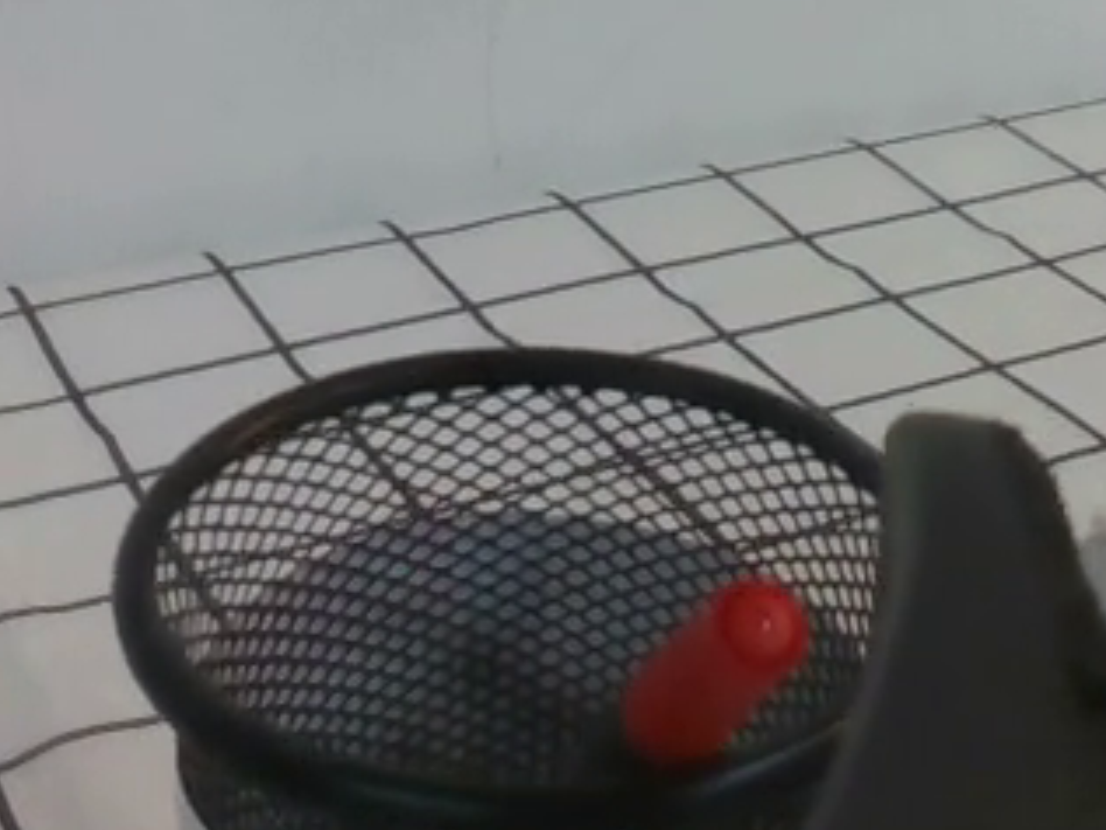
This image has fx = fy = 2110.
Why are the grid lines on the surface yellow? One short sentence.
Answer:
The grid lines are dark, not yellow.
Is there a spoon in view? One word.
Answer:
No
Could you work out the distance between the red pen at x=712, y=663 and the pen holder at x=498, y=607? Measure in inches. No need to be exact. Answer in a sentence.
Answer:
It comes to 3 inches.
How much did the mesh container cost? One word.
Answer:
Unknown
